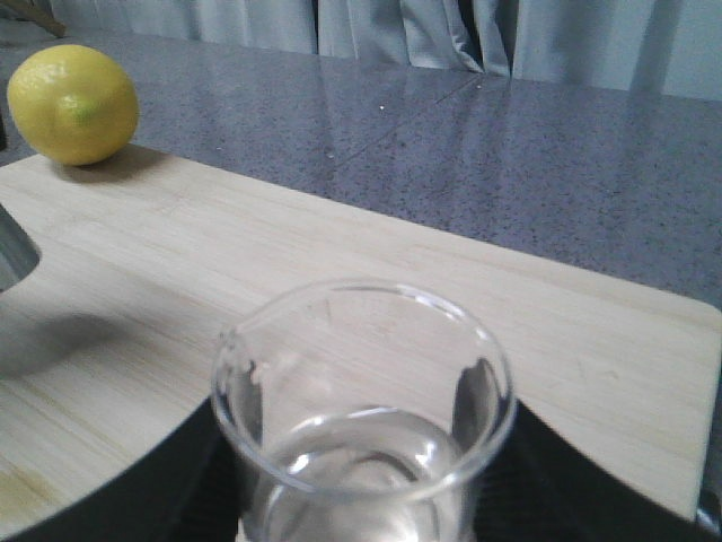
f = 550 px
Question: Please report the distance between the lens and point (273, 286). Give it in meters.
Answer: Roughly 0.225 m.

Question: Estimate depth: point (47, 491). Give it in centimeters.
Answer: I'd estimate 15.0 cm.

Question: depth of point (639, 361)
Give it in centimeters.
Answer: I'd say 17.7 cm.

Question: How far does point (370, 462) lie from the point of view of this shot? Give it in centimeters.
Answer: Roughly 11.9 cm from the viewpoint.

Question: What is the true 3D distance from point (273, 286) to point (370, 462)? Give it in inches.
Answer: Best guess: 4.6 in.

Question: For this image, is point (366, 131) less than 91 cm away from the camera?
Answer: yes

